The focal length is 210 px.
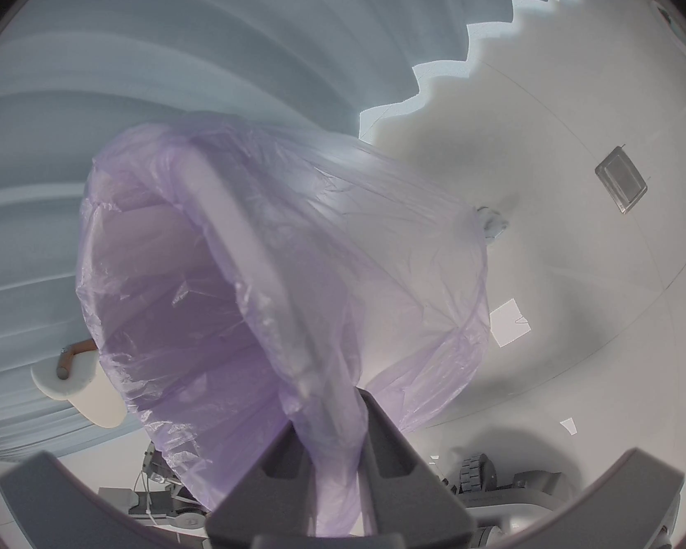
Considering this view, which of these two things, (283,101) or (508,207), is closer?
(283,101)

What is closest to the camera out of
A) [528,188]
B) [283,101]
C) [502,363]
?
[283,101]

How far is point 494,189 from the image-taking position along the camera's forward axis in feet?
1.293

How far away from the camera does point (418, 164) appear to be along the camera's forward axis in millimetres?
482

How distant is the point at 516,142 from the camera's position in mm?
348

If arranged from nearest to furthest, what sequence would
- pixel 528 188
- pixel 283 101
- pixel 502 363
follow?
pixel 283 101
pixel 528 188
pixel 502 363

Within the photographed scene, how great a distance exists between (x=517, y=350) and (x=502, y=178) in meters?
0.383

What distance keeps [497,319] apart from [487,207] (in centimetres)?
24.8

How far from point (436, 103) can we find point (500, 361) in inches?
25.20

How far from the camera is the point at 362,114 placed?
52.5 cm

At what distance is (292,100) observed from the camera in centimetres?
31.7

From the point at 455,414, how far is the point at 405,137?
0.746 meters

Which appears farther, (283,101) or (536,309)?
(536,309)

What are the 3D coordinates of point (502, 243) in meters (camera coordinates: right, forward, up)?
(0.344, 0.398, 0.072)

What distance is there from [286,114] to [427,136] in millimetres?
335

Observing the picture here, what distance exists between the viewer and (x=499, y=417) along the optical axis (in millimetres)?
405

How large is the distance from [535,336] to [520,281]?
13.0 cm

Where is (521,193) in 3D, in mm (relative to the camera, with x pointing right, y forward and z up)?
(377, 362, 178)

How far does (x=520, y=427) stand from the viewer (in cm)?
37.1

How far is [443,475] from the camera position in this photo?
19.28 inches

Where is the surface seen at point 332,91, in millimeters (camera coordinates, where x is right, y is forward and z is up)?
(-22, 392, 404)

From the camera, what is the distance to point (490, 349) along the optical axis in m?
0.423

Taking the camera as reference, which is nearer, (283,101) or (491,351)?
(283,101)
